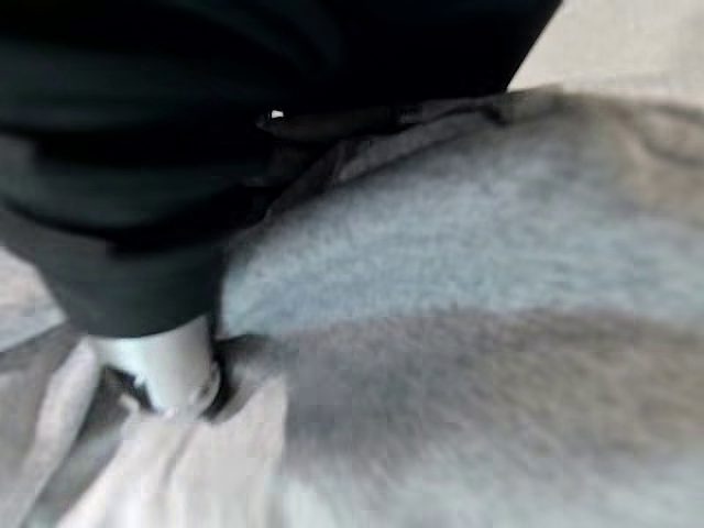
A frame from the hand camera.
how far away is pixel (58, 185) from the camera in this shot
(Unit: centimetres) Digits only.
Answer:
8.5
how far away is pixel (576, 340) from the camera in this shot
(Unit: centimetres) Digits only.
Answer:
10.2
how far away is pixel (609, 403) from the camera in this shot
(Unit: centimetres) Digits only.
Answer:
9.0
how far away is pixel (233, 25) from the camera in this shot
(Unit: centimetres) Digits only.
Answer:
9.0
how far away is pixel (141, 99) from the camera in this shot
(Unit: centimetres) Digits only.
Answer:
8.8
